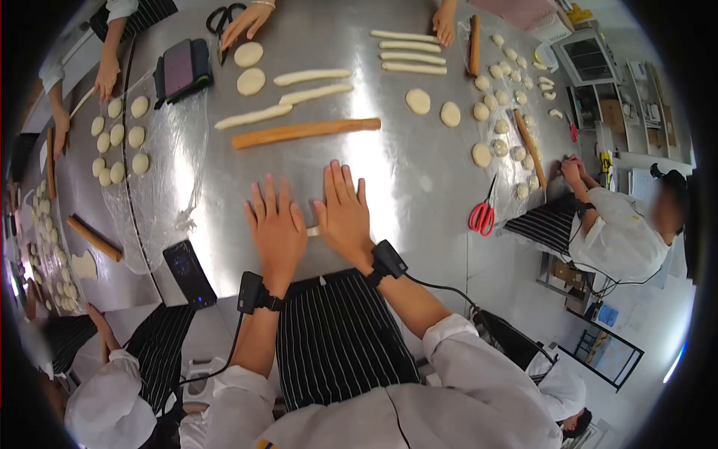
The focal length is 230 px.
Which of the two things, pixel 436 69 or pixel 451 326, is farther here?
pixel 436 69

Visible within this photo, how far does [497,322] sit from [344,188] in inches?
71.52

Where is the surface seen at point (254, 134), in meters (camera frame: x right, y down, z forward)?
(-0.194, -0.183, 0.399)

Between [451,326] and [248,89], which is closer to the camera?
[451,326]

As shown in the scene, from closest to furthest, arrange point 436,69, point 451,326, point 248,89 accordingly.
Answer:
point 451,326, point 248,89, point 436,69

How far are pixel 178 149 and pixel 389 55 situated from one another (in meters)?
0.521

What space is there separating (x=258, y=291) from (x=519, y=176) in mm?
787

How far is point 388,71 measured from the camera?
1.436 feet

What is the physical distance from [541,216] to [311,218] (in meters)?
0.938

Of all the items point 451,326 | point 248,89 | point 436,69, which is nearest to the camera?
point 451,326

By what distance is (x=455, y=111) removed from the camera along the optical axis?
489mm

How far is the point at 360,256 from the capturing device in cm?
43.3

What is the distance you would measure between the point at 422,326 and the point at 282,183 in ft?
1.277

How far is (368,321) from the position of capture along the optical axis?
2.144 feet

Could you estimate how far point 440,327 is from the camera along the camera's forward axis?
0.348 m

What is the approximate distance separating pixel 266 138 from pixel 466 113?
0.503m

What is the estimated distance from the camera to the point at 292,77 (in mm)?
384

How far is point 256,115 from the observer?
0.391 metres

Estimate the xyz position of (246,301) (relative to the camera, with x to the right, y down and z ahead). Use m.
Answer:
(-0.176, 0.124, 0.336)

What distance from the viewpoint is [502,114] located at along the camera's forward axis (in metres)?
0.530

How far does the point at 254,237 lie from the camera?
41.5 centimetres

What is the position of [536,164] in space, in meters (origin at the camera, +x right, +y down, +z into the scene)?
(0.654, -0.220, 0.596)
